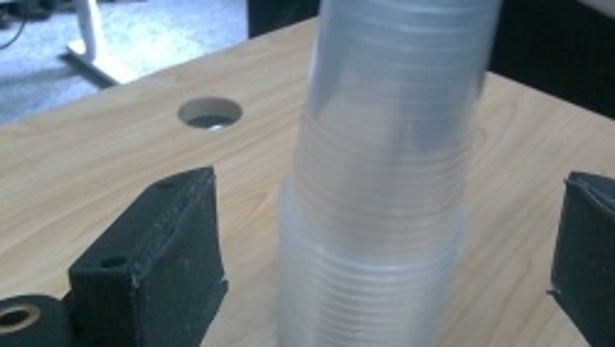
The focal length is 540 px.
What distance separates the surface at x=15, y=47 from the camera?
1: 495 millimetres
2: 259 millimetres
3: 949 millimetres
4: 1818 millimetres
4

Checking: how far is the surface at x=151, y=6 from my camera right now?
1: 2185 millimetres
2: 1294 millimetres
1

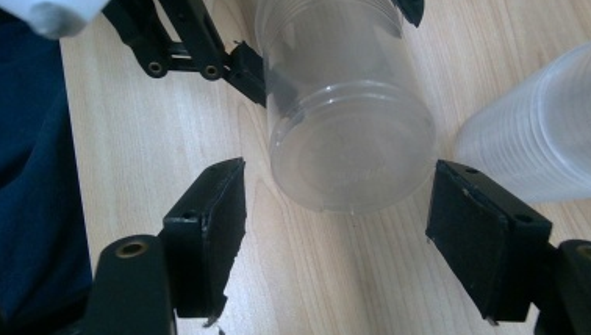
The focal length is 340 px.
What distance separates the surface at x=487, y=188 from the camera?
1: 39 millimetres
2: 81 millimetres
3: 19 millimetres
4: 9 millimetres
2

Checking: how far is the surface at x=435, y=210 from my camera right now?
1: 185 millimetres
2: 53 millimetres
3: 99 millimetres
3

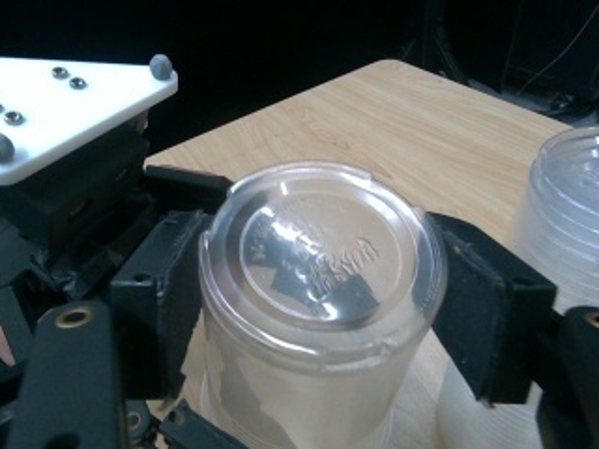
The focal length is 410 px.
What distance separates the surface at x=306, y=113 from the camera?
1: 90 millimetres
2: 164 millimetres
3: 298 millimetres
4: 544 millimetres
4

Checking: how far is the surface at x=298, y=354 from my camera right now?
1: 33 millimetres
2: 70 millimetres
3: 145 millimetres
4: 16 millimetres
2

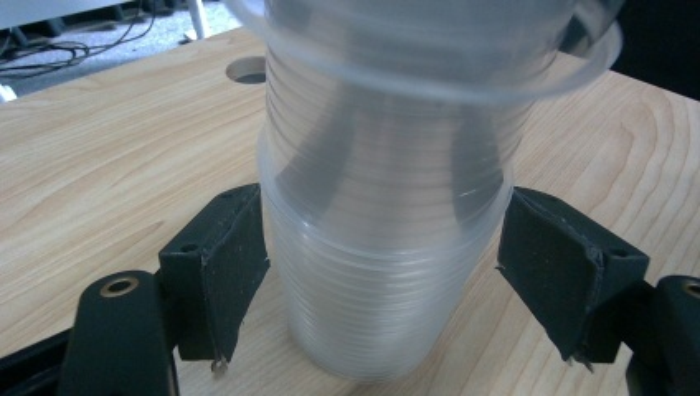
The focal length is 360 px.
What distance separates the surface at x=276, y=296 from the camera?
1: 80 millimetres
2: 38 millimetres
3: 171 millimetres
3

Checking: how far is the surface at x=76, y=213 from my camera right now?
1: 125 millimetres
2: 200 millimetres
2

